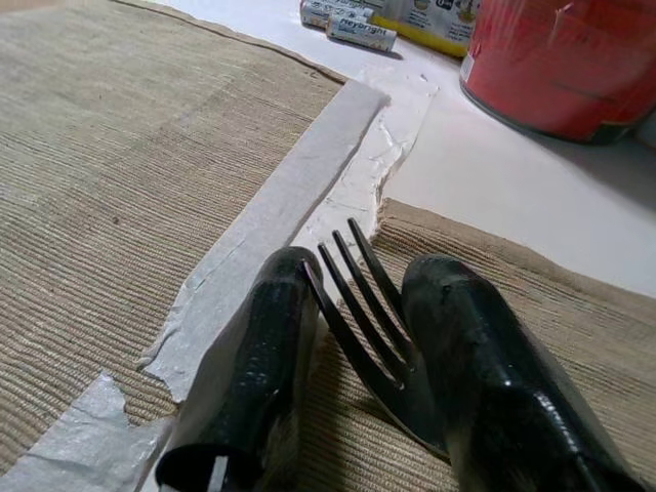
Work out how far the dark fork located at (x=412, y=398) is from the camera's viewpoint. 9.9 centimetres or so.
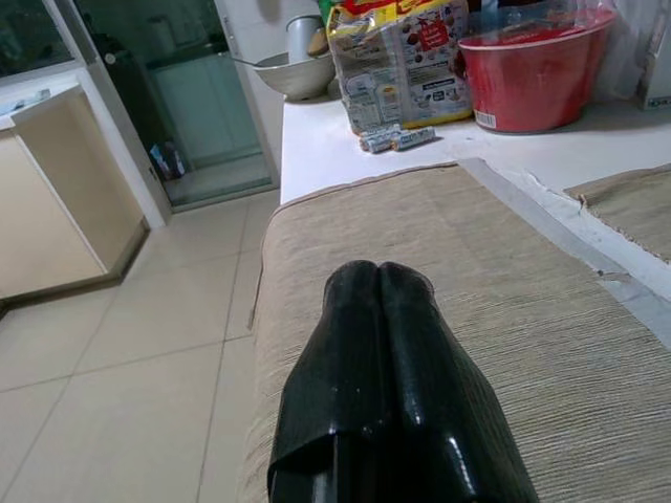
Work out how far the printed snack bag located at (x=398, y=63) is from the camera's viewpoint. 45.2 centimetres or so.
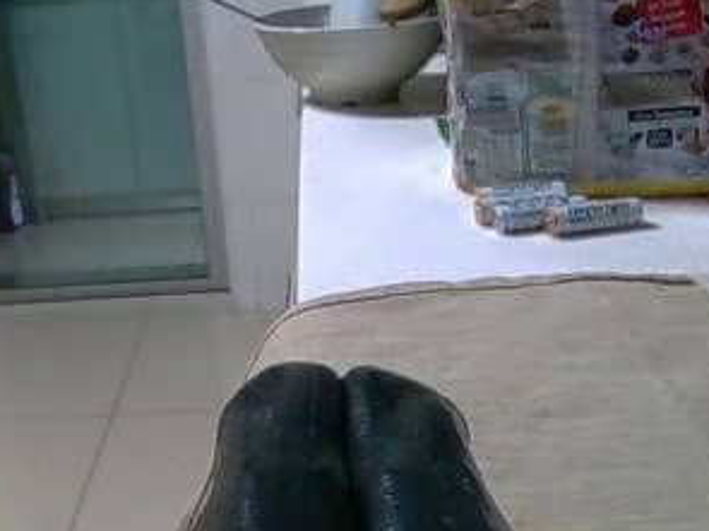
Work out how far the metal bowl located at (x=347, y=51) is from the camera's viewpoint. 73.9 centimetres or so.
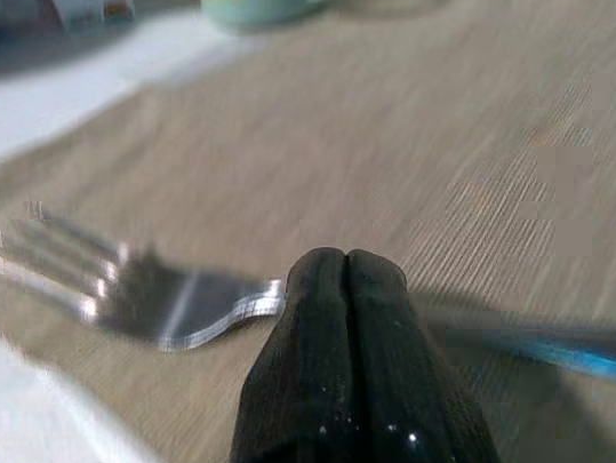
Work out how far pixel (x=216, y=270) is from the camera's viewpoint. 13.7 centimetres or so.
